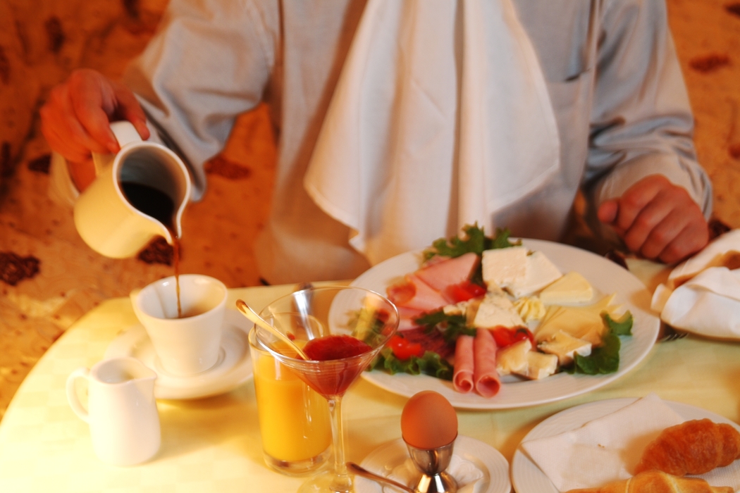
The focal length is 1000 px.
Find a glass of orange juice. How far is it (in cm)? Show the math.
Pixel: (290, 417)
Edges: (252, 328), (310, 472)
Apparent span = √((310 - 252)² + (472 - 328)²) = 155 px
Real span ≈ 12.7 cm
Distance from the camera = focal length × real span / apparent span = 1000 × 12.7 / 155 = 81.9 cm
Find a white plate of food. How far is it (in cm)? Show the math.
Pixel: (547, 385)
Edges: (363, 374), (657, 318)
Apparent span = √((657 - 363)² + (374 - 318)²) = 299 px
Real span ≈ 28.3 cm
Distance from the camera = focal length × real span / apparent span = 1000 × 28.3 / 299 = 94.6 cm
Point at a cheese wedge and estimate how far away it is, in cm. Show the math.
Pixel: (577, 320)
Edges: (535, 329), (620, 312)
Apparent span = √((620 - 535)² + (329 - 312)²) = 87 px
Real span ≈ 8.3 cm
Distance from the camera = focal length × real span / apparent span = 1000 × 8.3 / 87 = 95.4 cm
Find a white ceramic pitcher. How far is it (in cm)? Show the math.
Pixel: (113, 201)
Edges: (99, 253), (157, 144)
Apparent span = √((157 - 99)² + (253 - 144)²) = 123 px
Real span ≈ 11.2 cm
Distance from the camera = focal length × real span / apparent span = 1000 × 11.2 / 123 = 91.1 cm
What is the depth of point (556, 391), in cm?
87.1
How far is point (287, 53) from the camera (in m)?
1.18
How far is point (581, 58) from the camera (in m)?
1.25
